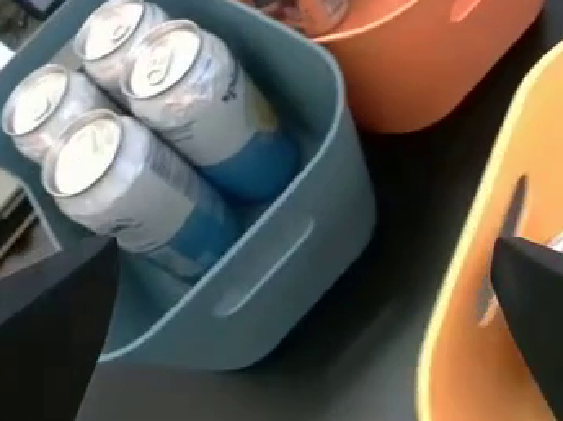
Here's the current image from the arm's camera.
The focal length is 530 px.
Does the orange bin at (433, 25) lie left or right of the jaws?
Confirmed: right.
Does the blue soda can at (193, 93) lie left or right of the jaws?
Confirmed: left.
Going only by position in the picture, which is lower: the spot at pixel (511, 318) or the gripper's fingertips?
In the picture, the spot at pixel (511, 318) appears lower than the gripper's fingertips.
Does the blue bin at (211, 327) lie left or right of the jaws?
Confirmed: left.
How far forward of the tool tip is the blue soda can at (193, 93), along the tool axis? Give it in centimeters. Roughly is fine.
That'd be 18 centimeters.
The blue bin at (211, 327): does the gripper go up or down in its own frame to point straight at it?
For pointing at the blue bin at (211, 327), the required vertical shift in the gripper frame is down.
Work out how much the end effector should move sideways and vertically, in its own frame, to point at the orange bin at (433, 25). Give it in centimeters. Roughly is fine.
Move 7 centimeters to the right and 3 centimeters up.
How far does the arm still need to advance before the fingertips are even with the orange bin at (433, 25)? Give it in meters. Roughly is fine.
0.17 meters from the fingertips.
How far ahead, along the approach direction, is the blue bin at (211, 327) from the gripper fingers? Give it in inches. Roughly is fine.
4 inches or so.
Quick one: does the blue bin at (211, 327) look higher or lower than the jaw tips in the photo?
In the photo, the blue bin at (211, 327) appears lower than the jaw tips.
